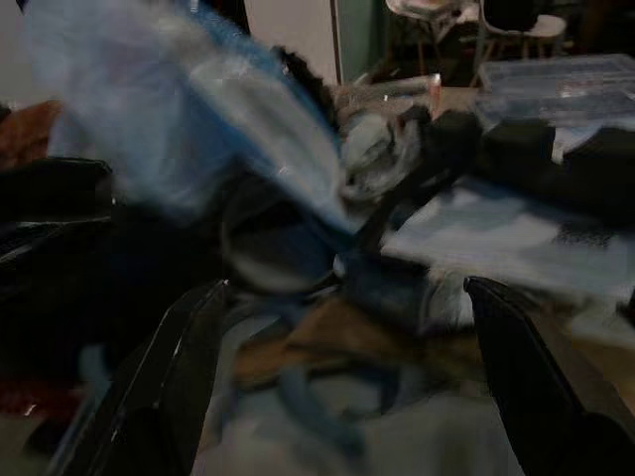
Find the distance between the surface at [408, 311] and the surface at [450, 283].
2.3 cm.
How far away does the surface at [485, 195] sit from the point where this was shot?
20.0 cm.
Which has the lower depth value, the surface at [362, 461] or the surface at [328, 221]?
The surface at [362, 461].
